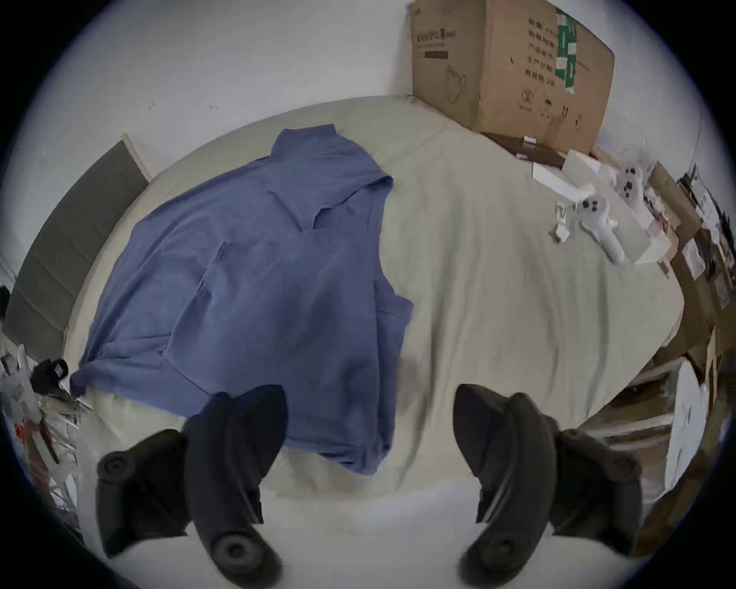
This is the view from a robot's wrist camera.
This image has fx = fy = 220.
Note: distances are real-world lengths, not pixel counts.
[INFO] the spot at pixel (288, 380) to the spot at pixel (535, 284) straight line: 26.0 cm
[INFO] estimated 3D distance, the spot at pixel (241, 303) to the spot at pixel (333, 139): 39.1 cm
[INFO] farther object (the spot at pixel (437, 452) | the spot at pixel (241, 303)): the spot at pixel (241, 303)
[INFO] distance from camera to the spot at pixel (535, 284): 18.2 cm
